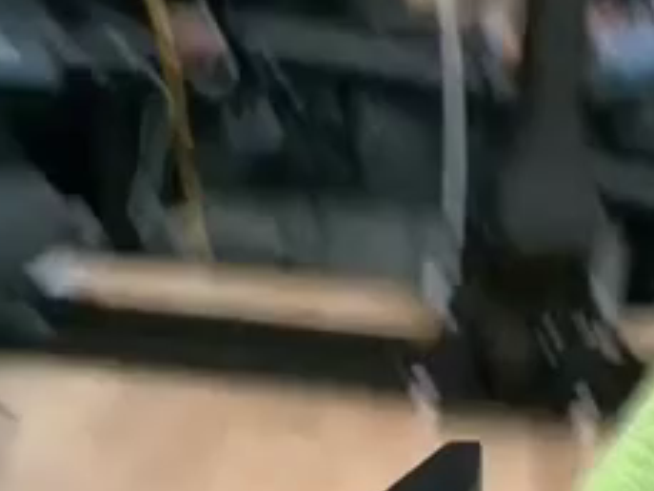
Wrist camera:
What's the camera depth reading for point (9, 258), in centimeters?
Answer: approx. 315.4 centimetres
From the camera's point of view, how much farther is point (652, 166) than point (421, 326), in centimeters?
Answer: approx. 24.6 centimetres
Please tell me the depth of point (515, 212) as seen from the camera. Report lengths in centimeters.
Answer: approx. 55.3 centimetres
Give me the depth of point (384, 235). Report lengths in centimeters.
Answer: approx. 279.5 centimetres
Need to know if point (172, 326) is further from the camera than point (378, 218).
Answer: no
